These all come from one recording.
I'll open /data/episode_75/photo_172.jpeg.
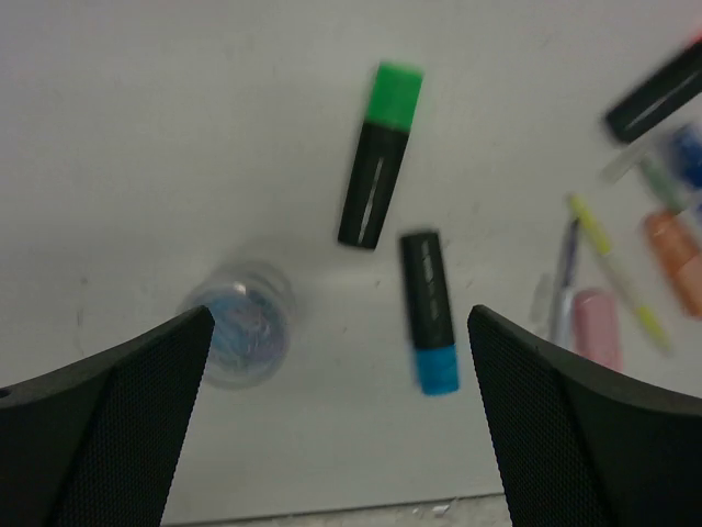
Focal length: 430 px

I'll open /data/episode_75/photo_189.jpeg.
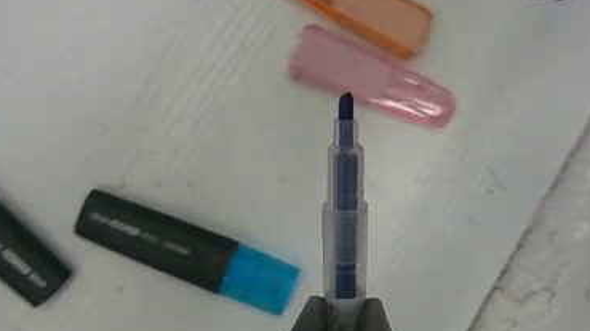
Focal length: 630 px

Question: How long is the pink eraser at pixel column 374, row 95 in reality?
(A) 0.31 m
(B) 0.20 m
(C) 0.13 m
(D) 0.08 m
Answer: D

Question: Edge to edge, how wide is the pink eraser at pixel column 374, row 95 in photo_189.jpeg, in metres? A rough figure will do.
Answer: 0.03 m

